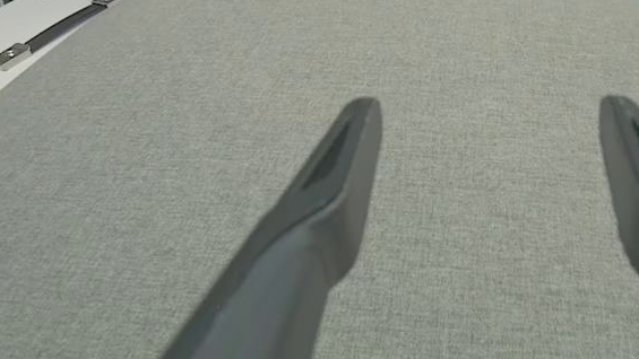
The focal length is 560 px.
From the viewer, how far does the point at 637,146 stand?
81 mm

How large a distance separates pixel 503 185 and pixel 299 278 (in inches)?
8.19

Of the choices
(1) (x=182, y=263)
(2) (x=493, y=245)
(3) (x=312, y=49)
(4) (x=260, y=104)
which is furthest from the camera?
(3) (x=312, y=49)

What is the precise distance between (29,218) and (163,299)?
90 millimetres

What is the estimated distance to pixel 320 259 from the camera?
0.084m

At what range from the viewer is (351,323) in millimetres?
235

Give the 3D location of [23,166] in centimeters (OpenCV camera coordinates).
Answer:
(-15.0, -0.9, 33.3)

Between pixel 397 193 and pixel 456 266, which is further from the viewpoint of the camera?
pixel 397 193

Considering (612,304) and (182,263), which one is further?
(182,263)

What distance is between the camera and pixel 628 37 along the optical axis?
13.76 inches

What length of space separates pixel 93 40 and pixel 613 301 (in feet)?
1.267

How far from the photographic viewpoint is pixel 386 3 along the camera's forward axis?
0.415m

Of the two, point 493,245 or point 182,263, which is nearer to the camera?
point 493,245

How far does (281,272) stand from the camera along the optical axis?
78 millimetres

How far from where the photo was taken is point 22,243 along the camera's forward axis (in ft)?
0.959

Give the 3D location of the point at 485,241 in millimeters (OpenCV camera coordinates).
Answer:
(74, 29, 248)

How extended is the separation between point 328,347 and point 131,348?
0.245ft

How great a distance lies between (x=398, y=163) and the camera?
286 millimetres

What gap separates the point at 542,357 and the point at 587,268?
0.149ft

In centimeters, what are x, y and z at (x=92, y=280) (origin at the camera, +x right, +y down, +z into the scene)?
(-9.2, 4.0, 27.0)

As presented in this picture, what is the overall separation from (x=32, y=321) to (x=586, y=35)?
0.348 m

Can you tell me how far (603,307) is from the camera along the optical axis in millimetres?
218

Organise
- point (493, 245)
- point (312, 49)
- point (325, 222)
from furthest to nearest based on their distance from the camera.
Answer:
point (312, 49)
point (493, 245)
point (325, 222)
